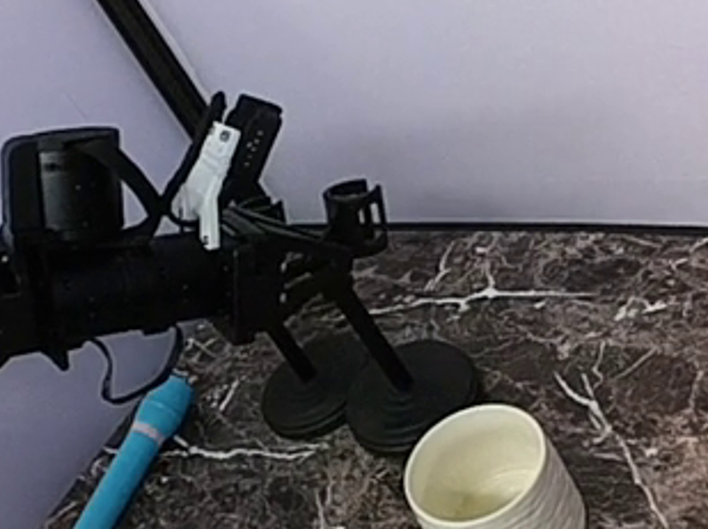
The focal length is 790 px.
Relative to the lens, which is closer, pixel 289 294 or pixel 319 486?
pixel 289 294

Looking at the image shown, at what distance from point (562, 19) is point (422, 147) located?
23.0 cm

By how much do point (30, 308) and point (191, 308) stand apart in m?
0.10

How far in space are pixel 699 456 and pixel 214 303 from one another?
0.33 m

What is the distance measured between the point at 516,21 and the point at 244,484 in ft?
1.50

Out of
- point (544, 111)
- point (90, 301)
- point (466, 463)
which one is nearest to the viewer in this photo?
point (90, 301)

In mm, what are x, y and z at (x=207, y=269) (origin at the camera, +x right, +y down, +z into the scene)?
(-89, 2, 471)

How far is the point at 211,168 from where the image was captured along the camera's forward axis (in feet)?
1.54

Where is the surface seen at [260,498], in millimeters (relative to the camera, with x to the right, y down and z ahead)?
(-79, 195, 635)

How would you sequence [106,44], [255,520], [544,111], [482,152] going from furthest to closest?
[106,44]
[482,152]
[544,111]
[255,520]

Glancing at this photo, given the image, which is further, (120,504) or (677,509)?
(120,504)

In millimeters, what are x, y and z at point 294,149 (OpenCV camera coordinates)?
(-69, -134, 911)

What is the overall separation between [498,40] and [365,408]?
33.3 cm

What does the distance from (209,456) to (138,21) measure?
19.82 inches

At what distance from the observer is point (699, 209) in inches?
25.70

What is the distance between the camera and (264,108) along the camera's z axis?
1.528ft

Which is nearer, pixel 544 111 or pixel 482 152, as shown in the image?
pixel 544 111

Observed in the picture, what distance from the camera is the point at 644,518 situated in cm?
46.0

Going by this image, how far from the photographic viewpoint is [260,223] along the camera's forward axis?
1.570 ft

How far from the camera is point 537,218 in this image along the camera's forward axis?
0.78m

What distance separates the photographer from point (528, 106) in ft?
2.25

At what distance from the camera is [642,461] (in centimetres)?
49.5

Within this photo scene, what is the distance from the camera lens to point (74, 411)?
83.0 cm
